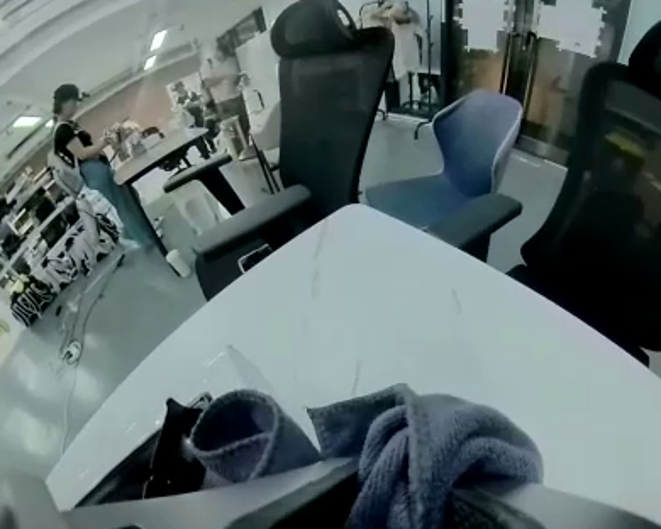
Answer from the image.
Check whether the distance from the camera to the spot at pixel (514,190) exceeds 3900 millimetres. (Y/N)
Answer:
N
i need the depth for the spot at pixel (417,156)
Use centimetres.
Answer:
Estimated at 246.9 centimetres.
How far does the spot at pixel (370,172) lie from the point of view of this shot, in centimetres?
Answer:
Close to 240.9 centimetres.
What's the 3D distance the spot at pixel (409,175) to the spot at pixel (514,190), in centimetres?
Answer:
The distance is about 89.7 centimetres.
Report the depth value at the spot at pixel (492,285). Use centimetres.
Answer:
I'd say 23.2 centimetres.
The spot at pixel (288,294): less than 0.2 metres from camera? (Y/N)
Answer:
N
